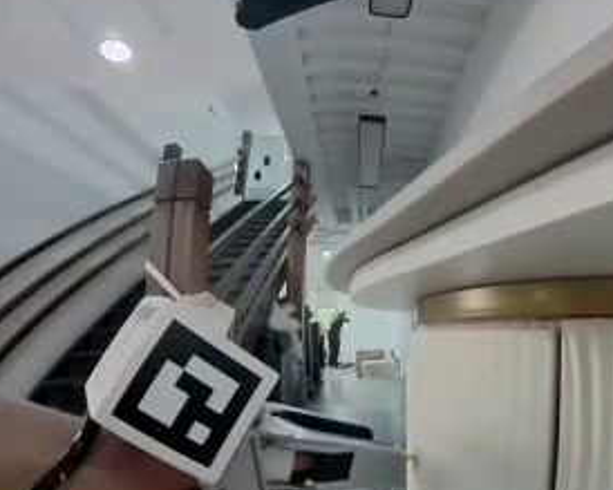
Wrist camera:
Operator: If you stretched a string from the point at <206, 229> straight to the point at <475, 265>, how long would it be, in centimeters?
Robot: 125.3 cm
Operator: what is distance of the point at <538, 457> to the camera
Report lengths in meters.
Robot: 0.127 m
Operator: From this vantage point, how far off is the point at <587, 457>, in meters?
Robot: 0.108 m
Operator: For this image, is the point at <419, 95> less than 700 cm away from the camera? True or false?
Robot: True
